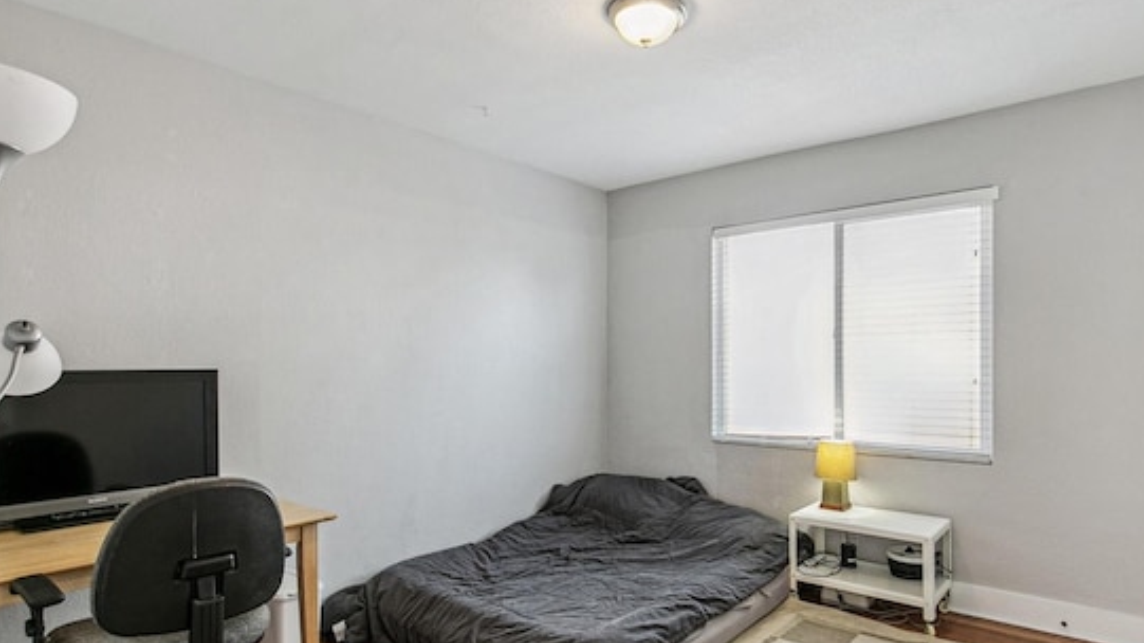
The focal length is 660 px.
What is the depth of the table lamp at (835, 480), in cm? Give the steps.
Endpoints: (836, 439), (834, 510)
Real size ≈ 38.0 cm
Size in the image = √((836 − 834)² + (510 − 439)²) = 71 px
Depth = focal length × real size ÷ size in the image = 660 × 38.0 ÷ 71 = 353.2 cm
